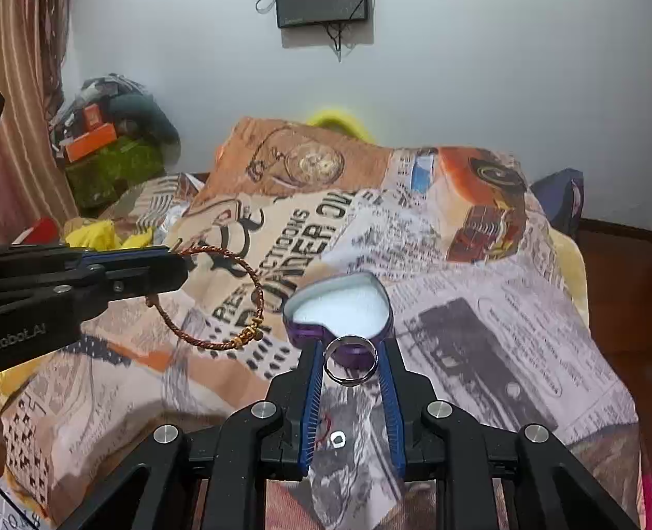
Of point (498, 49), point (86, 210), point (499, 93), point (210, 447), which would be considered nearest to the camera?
point (210, 447)

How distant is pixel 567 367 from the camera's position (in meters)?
0.21

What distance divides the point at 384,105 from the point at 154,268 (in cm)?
140.9

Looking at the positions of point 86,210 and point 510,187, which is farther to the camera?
point 86,210

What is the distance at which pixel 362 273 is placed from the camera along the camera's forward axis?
1.048ft

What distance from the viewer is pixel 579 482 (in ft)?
0.13

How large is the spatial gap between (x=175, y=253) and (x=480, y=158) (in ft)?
2.45

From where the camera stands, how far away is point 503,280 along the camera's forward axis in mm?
327

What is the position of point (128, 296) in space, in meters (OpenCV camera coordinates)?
(-0.086, 0.013, 0.120)

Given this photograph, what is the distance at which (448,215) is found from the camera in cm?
52.7

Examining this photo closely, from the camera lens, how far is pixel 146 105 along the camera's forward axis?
133.0 cm

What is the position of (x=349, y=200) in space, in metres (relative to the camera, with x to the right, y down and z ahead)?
(0.033, -0.094, 0.466)

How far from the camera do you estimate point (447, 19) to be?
98.1cm

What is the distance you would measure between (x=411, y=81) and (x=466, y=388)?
1353mm

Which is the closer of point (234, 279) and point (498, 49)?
point (234, 279)

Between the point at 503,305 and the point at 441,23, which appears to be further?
the point at 441,23

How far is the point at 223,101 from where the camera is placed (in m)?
1.42

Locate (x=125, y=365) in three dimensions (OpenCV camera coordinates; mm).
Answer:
(-175, 85, 229)

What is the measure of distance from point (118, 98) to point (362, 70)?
1232 mm

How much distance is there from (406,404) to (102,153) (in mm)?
1700

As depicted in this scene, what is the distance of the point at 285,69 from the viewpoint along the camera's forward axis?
4.181 feet

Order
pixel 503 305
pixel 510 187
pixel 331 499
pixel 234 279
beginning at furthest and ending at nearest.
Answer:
pixel 510 187
pixel 234 279
pixel 503 305
pixel 331 499

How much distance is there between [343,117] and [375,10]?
0.53 metres
